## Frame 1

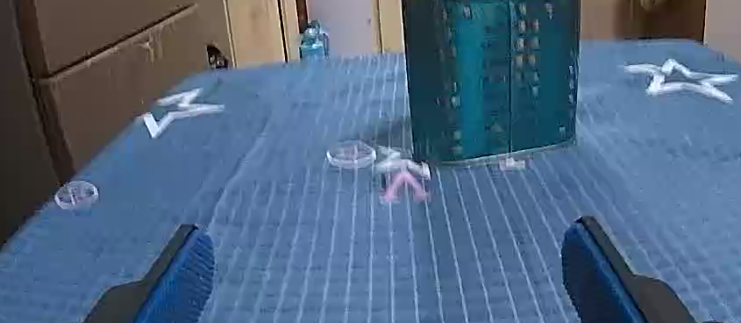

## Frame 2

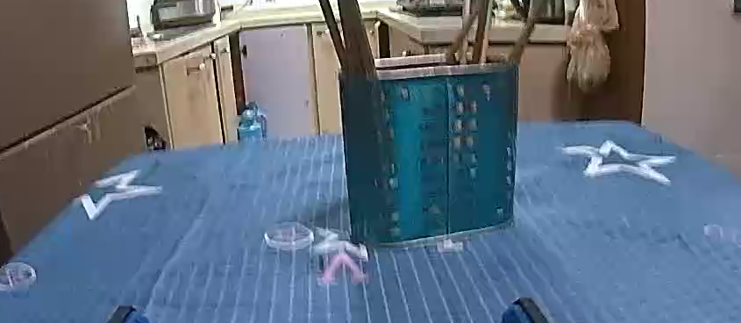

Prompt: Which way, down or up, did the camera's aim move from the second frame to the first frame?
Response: down

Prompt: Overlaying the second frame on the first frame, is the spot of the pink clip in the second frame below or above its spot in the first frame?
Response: below

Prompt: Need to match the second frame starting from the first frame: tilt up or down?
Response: up

